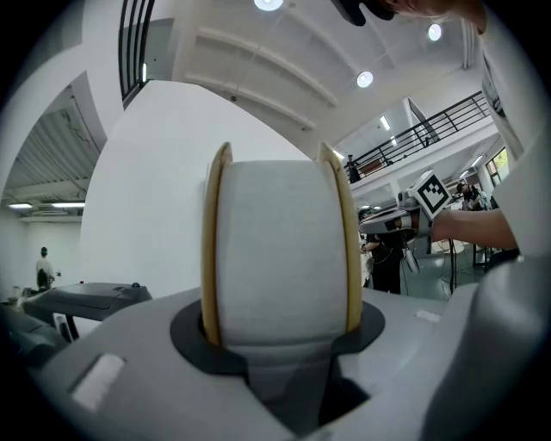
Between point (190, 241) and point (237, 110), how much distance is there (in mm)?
1837

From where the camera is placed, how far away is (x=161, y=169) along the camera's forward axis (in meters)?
0.84

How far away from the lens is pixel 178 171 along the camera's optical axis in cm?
92.4

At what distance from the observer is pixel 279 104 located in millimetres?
3606

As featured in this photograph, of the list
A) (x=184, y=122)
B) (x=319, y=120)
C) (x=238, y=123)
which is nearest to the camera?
(x=184, y=122)

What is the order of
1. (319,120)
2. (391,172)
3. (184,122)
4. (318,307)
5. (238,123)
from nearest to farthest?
(318,307) < (184,122) < (238,123) < (391,172) < (319,120)

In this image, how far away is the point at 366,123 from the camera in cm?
389.5

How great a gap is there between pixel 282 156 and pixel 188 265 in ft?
5.64

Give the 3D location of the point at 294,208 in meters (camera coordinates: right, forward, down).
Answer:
(0.010, 0.074, -0.006)

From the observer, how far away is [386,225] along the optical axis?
7.92 inches

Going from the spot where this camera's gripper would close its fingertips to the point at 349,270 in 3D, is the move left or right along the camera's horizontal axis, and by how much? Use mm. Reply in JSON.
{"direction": "right", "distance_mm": 32}

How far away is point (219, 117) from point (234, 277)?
191.5cm

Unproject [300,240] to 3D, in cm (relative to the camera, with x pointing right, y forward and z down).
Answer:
(1.3, 6.9, 1.2)

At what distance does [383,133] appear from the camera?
402.8 cm

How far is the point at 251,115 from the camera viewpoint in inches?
64.36

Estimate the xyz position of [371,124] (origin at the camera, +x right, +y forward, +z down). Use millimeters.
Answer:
(3830, 3861, -3860)

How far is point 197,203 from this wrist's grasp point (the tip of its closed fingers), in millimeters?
1096

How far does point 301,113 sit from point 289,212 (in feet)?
18.33

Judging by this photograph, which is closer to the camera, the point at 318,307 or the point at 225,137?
the point at 318,307

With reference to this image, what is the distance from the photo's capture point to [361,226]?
0.24m

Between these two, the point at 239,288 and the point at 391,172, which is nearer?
the point at 239,288

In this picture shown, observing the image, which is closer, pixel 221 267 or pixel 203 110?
pixel 221 267

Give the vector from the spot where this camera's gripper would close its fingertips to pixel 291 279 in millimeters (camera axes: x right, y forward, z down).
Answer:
(0, -46, -22)

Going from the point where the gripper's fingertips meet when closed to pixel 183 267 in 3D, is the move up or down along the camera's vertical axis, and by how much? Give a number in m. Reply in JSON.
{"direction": "down", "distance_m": 0.300}

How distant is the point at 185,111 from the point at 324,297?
1.95 meters

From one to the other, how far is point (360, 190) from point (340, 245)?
16.409ft

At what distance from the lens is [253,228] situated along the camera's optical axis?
0.07 metres
